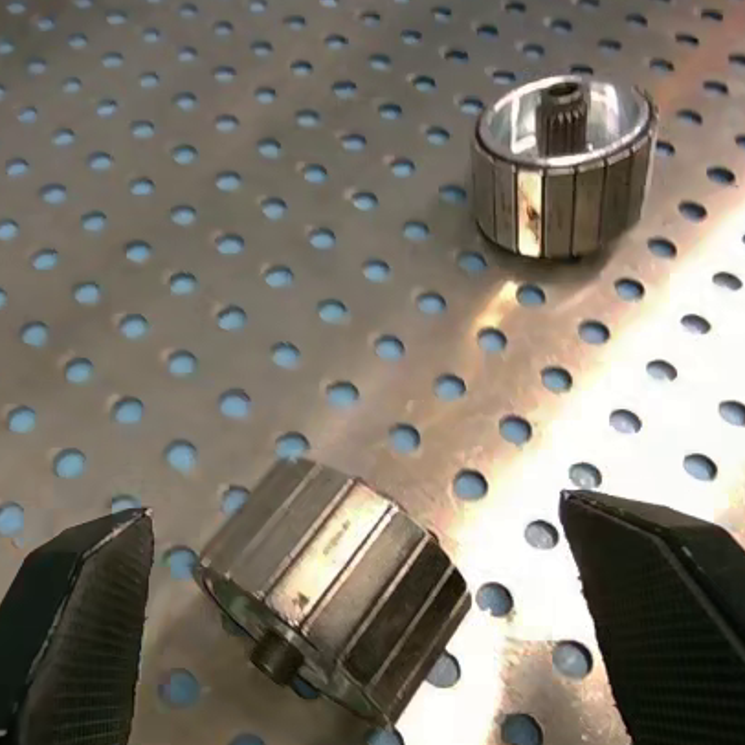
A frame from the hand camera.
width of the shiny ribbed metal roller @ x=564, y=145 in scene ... 1.4 inches.
